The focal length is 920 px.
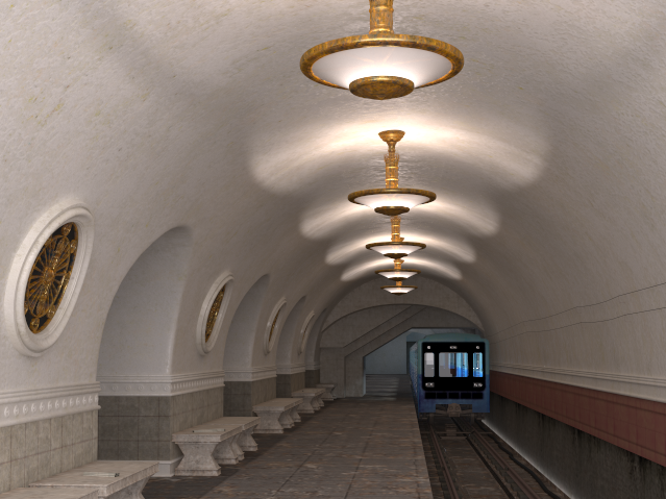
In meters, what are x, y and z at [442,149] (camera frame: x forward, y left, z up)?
(11.28, -1.32, 1.21)

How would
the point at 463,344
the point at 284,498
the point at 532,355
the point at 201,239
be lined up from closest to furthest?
the point at 284,498
the point at 201,239
the point at 532,355
the point at 463,344

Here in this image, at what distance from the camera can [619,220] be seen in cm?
949

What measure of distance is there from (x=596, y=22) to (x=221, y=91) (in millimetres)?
3007

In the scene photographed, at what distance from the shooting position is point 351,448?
566 inches

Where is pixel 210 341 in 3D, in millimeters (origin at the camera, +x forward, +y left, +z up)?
(13085, 1749, -1305)

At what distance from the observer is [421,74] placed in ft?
18.5

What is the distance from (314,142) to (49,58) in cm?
522

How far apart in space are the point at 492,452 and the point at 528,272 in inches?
298

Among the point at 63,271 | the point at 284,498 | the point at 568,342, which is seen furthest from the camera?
the point at 568,342

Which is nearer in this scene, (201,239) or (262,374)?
(201,239)

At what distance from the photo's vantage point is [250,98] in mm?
8130

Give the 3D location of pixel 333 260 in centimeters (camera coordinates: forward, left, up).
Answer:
(2070, 0, -26)

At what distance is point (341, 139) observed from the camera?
419 inches

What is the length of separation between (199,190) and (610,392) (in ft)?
20.4

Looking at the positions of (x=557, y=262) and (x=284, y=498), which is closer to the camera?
(x=284, y=498)

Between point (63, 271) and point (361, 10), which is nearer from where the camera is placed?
point (361, 10)

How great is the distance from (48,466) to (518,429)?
1732 cm

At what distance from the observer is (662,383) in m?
9.71

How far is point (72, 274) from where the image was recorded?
742 centimetres

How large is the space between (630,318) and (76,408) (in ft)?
21.0

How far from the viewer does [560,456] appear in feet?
55.1

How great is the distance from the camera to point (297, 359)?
24.6 meters
